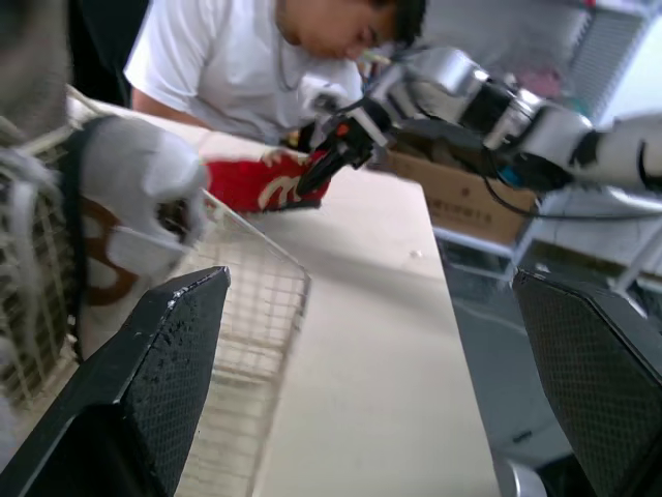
lens-to-point at (134, 213) distance - 18.6 cm.
depth at the point at (21, 348) - 19.7 cm.
spatial distance the point at (382, 308) to the point at (506, 91) - 23.9 cm.
closer one (the point at (506, 91), the point at (160, 89)) - The point at (506, 91).
depth at the point at (284, 237) - 46.2 cm.
camera depth of the point at (382, 308) - 41.1 cm.
